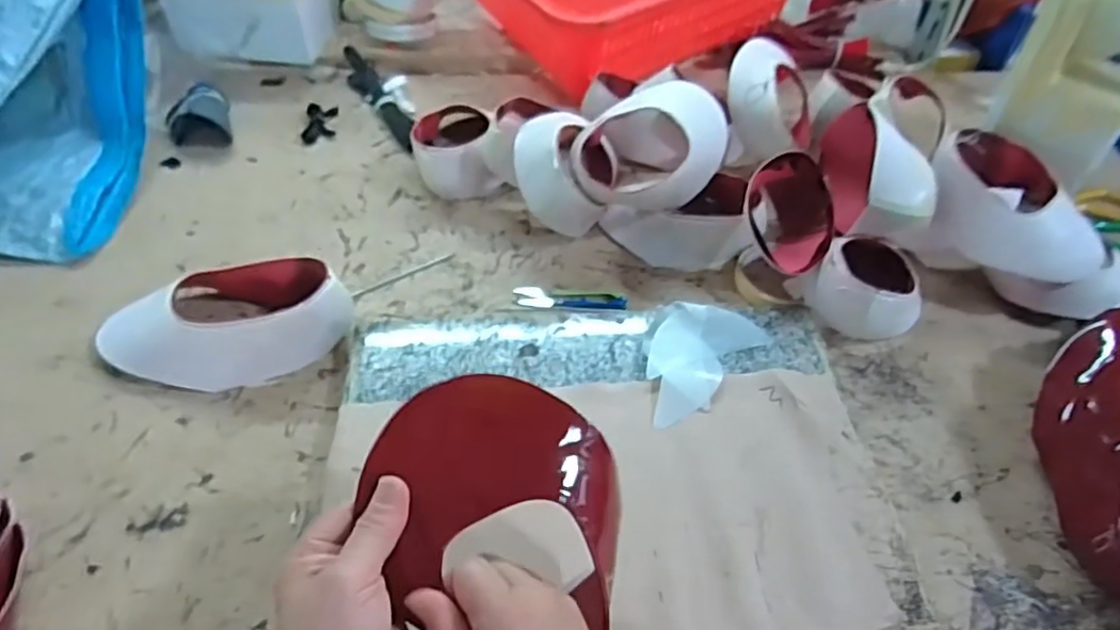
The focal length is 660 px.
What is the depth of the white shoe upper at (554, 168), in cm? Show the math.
Endpoints: (547, 113), (573, 238)
Physical size ≈ 12.3 cm
Size in the image = √((573 - 547)² + (238 - 113)²) = 128 px
Depth = focal length · physical size / size in the image = 660 · 12.3 / 128 = 63.4 cm
